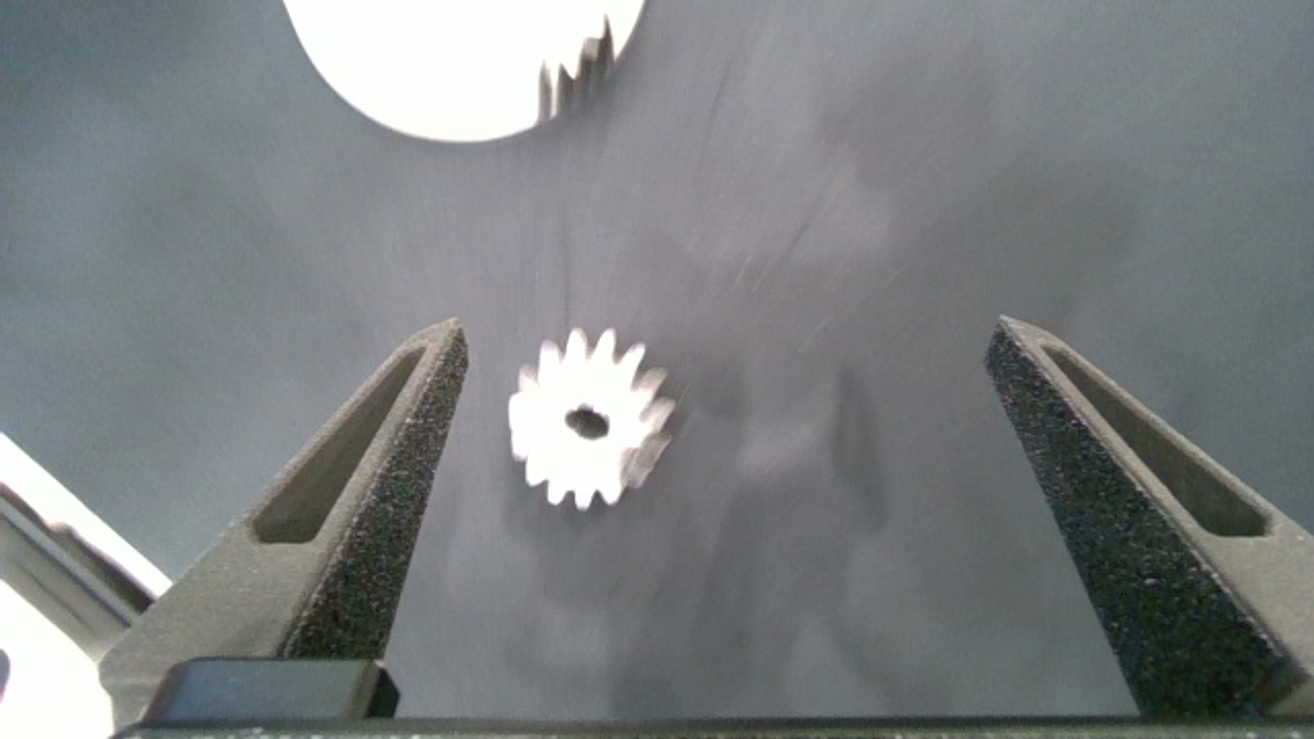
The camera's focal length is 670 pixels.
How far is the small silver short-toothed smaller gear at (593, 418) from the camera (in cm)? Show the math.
True size ≈ 4.8 cm
Endpoints: (510, 418), (666, 418)
Apparent size = 666 - 510 = 156 px
Distance = focal length · true size / apparent size = 670 · 4.8 / 156 = 20.6 cm
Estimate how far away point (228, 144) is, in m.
0.237
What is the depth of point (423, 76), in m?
0.232
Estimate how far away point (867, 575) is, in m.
0.232
